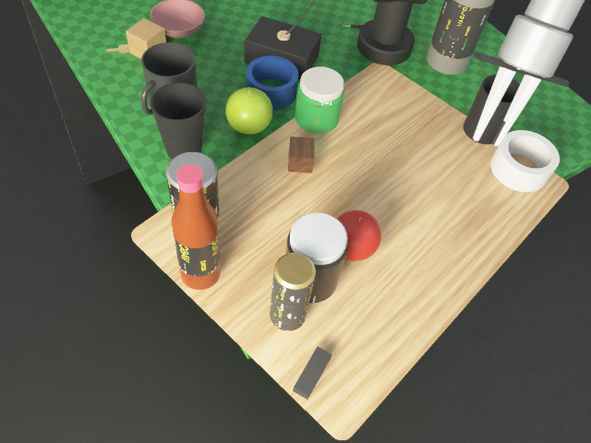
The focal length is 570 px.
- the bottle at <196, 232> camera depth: 73cm
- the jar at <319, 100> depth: 98cm
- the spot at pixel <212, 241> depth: 76cm
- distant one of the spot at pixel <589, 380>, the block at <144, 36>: the spot at pixel <589, 380>
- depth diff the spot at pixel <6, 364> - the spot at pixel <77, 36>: 32cm
